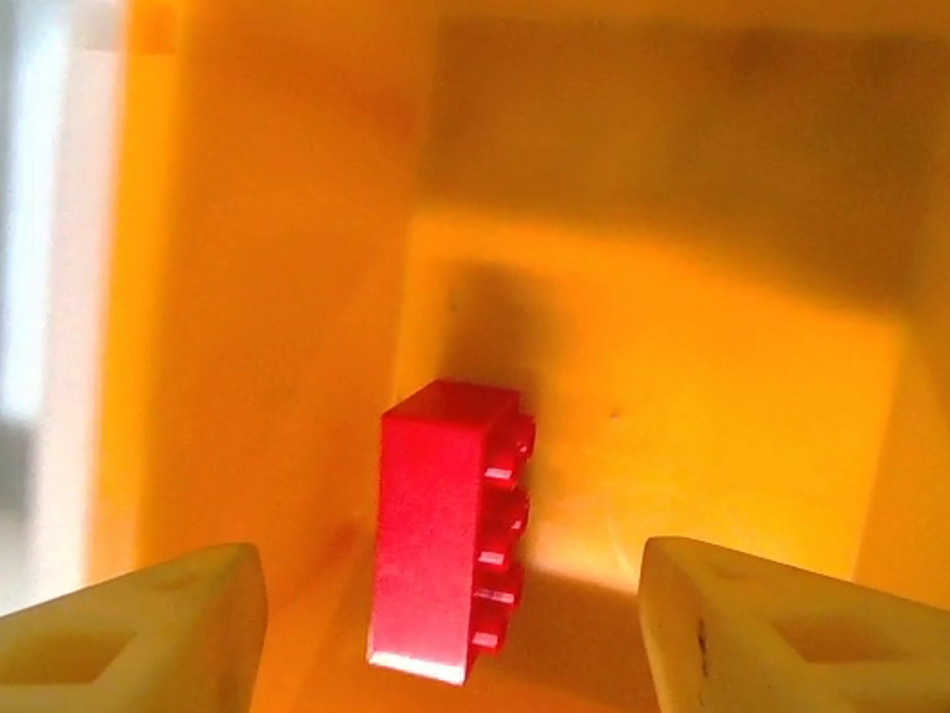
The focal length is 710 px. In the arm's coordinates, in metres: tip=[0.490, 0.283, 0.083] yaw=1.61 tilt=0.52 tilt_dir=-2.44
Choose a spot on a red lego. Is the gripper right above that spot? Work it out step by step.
Red lego: pixel (456, 440)
Spot straight below the gripper: (524, 481)
Offset right in the picture ~ -0.009 m
Offset up in the picture ~ 0.011 m
Picture right, in the arm's axes = (cos(yaw), sin(yaw)) = (cos(1.61), sin(1.61)) = (-0.039, 0.999)
Picture up, in the arm's axes = (-sin(yaw), cos(yaw)) = (-0.999, -0.039)
Move = offset right * picture right + offset up * picture up = -0.009 * (-0.039, 0.999) + 0.011 * (-0.999, -0.039) = (-0.011, -0.009) m
Goal = tip + move = (0.490, 0.283) + (-0.011, -0.009) = (0.479, 0.274) m
Length of the move = sqrt((-0.011)**2 + (-0.009)**2) = 0.014 m
Lined up (within 0.02 m)? 0.014 < 0.02, so yes
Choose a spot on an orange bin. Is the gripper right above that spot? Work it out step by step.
Orange bin: pixel (645, 151)
Spot straight below the gripper: (524, 481)
Offset right in the picture ~ 0.021 m
Offset up in the picture ~ 0.063 m
Picture right, in the arm's axes = (cos(yaw), sin(yaw)) = (cos(1.61), sin(1.61)) = (-0.039, 0.999)
Picture up, in the arm's axes = (-sin(yaw), cos(yaw)) = (-0.999, -0.039)
Move = offset right * picture right + offset up * picture up = 0.021 * (-0.039, 0.999) + 0.063 * (-0.999, -0.039) = (-0.064, 0.019) m
Goal = tip + move = (0.490, 0.283) + (-0.064, 0.019) = (0.426, 0.302) m
Length of the move = sqrt((-0.064)**2 + 0.019**2) = 0.067 m
Lined up (within 0.02 m)? 0.067 >= 0.02, so no
